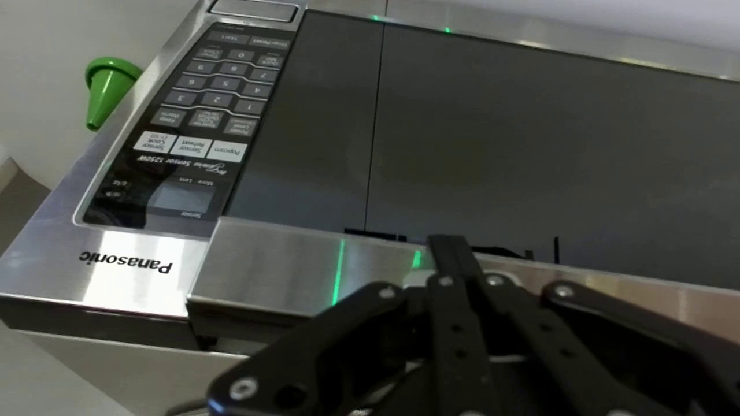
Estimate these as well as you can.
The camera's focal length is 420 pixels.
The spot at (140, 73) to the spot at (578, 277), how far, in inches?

Roughly 17.8in

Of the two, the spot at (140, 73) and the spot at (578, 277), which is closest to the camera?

The spot at (578, 277)

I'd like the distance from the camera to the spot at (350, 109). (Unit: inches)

Roughly 11.0in

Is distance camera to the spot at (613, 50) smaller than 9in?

No

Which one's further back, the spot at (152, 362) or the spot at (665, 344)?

The spot at (152, 362)

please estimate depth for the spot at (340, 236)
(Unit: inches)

Roughly 7.4in

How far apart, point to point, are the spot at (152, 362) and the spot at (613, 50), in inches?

Roughly 16.2in

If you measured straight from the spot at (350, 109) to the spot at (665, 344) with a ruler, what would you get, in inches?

Roughly 8.7in

